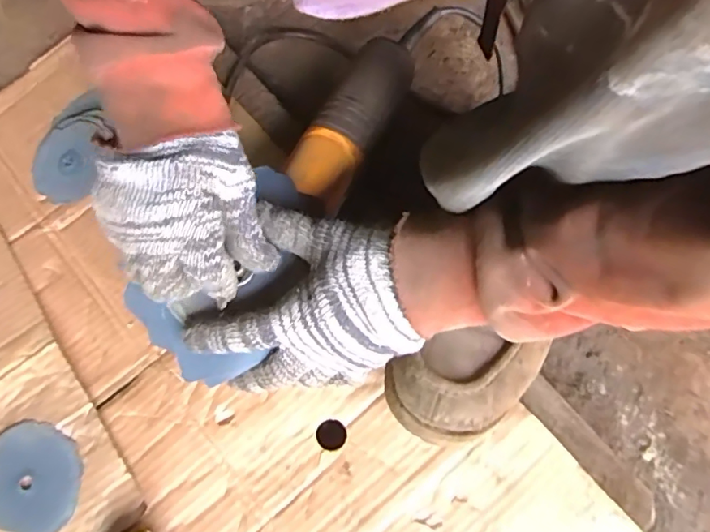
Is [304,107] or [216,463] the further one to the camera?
[304,107]

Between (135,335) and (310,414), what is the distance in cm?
16.9

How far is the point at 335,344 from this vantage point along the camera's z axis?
34.6cm

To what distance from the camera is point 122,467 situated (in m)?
0.412

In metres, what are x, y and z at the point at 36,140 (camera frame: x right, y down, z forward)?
(-0.316, -0.124, 0.497)

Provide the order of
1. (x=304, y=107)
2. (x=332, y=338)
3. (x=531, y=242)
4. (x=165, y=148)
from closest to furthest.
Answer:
1. (x=531, y=242)
2. (x=165, y=148)
3. (x=332, y=338)
4. (x=304, y=107)

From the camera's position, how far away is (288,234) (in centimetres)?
36.8

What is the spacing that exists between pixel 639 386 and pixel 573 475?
108mm

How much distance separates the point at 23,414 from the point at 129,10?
1.109ft

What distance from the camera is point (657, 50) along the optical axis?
133mm

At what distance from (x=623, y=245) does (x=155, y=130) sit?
10.20 inches

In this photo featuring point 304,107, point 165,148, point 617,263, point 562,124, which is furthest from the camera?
point 304,107

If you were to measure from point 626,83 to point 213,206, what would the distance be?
0.748 ft

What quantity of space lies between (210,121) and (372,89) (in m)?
0.168

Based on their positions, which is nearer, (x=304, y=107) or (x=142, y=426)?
(x=142, y=426)

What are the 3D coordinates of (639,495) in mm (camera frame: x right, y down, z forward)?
(214, 176, 427)

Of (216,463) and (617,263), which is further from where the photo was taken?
(216,463)

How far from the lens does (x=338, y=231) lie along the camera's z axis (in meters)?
0.356

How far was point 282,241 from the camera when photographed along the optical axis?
368 mm

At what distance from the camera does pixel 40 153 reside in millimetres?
492

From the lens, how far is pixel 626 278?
9.97 inches

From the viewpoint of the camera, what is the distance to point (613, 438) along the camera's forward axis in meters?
0.465

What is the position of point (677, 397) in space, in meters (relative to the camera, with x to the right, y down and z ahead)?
(0.269, 0.112, 0.478)
